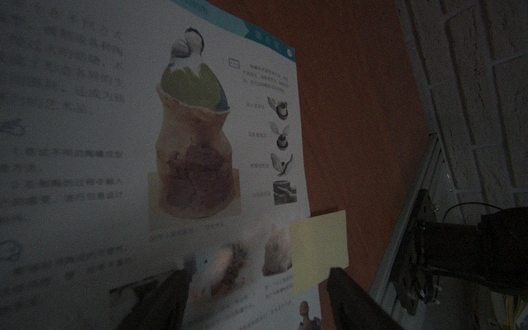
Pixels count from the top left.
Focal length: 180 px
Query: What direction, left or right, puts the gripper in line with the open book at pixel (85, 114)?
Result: Left
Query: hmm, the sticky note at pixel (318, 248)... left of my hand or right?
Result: Right
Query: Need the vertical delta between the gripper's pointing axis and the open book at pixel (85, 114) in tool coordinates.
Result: Up by 7.1 centimetres
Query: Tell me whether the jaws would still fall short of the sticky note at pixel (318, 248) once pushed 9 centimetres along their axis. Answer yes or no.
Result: No
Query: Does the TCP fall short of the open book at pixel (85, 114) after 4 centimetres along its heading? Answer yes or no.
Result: No
